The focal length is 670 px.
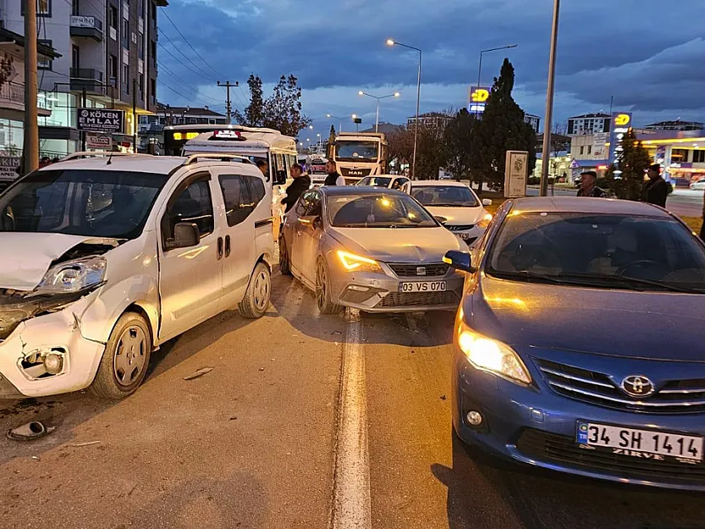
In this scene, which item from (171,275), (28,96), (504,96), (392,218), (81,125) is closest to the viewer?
(171,275)

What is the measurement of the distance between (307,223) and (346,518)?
5.91 metres

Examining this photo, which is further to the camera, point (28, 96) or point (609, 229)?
point (28, 96)

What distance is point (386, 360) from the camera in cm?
629

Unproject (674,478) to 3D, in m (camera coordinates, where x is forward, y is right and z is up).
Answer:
(3.33, 1.57, -1.05)

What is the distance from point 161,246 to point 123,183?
80 centimetres

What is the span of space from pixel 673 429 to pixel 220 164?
5.06 metres

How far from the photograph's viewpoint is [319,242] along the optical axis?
8185mm

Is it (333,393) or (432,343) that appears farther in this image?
(432,343)

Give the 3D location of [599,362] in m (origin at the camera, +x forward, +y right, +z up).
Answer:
(3.45, 1.25, -0.50)

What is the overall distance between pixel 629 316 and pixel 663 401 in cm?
68

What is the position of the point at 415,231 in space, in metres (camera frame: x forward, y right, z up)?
(8.25, 0.77, 0.41)

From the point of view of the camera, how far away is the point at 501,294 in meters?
4.31

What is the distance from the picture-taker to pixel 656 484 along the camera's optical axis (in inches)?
131

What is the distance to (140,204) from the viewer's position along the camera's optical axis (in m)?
5.54

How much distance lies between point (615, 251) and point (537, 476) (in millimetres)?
2056

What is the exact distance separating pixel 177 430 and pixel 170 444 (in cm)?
23

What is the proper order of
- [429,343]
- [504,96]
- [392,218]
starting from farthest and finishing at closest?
[504,96] → [392,218] → [429,343]

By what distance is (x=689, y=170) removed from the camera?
7367 cm

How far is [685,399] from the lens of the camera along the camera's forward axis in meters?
3.37

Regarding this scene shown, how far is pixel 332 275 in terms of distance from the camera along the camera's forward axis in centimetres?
757

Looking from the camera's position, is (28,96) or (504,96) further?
(504,96)

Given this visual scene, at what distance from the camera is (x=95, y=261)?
184 inches
